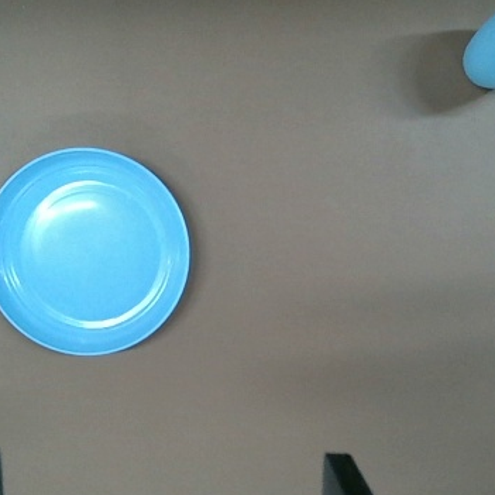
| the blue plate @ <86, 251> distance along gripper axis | 38.4 cm |
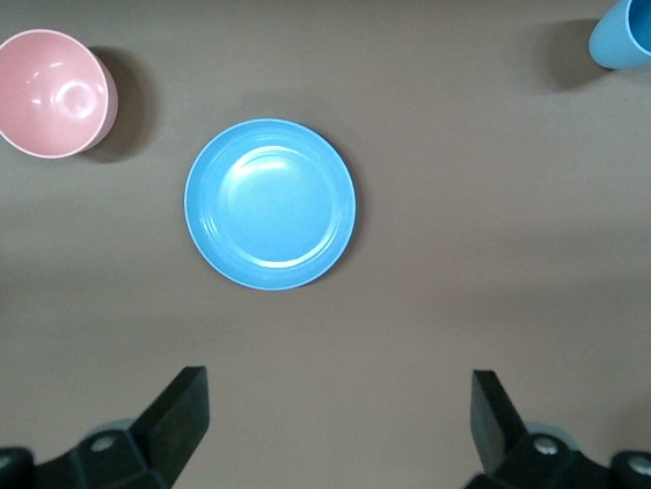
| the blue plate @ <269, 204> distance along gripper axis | 38.1 cm |
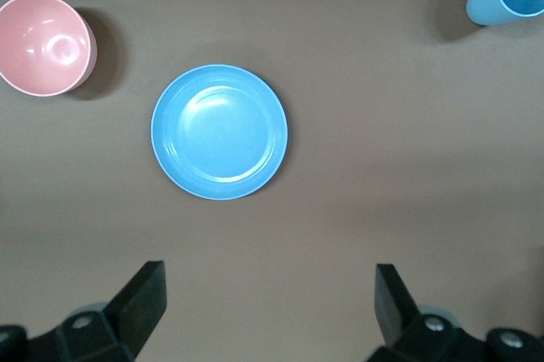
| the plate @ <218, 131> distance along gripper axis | 38.4 cm |
